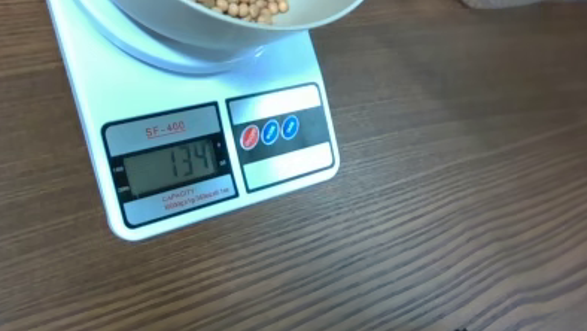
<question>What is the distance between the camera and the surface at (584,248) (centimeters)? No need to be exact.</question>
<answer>47 centimeters</answer>
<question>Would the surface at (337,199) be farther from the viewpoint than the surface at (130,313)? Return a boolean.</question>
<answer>true</answer>
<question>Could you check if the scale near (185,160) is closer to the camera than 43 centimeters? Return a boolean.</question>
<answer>true</answer>
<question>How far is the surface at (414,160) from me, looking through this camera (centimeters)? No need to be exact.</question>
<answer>38 centimeters</answer>
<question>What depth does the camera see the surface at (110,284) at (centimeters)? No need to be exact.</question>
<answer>24 centimeters</answer>
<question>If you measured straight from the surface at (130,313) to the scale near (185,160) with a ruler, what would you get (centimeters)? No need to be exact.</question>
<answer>9 centimeters</answer>
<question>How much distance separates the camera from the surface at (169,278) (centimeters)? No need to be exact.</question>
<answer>26 centimeters</answer>
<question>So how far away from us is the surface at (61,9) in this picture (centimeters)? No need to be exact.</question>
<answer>23 centimeters</answer>
